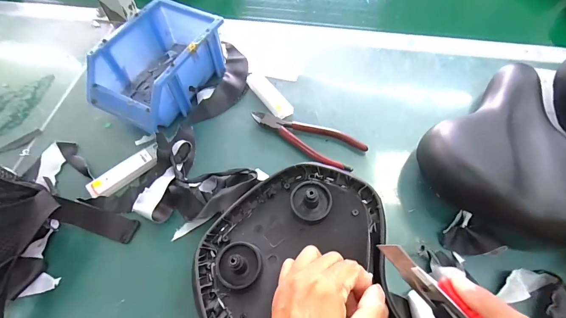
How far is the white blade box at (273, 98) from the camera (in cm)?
42.6
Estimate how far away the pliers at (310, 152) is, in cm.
39.5
